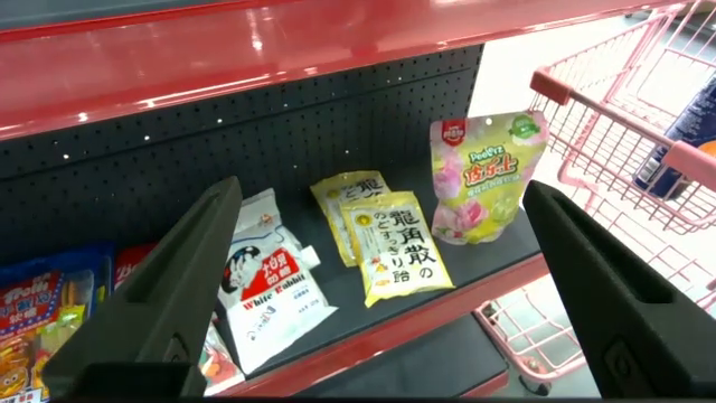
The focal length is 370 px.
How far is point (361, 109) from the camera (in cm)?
62.4
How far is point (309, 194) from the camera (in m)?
0.667
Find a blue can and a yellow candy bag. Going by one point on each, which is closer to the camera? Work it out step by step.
Blue can: pixel (691, 129), depth: about 48.5 cm
Yellow candy bag: pixel (392, 240), depth: about 56.8 cm
Comparison: 48.5 < 56.8
Closer to the camera: blue can
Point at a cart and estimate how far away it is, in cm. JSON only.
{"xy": [610, 113], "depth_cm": 49.1}
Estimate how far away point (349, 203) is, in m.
0.626
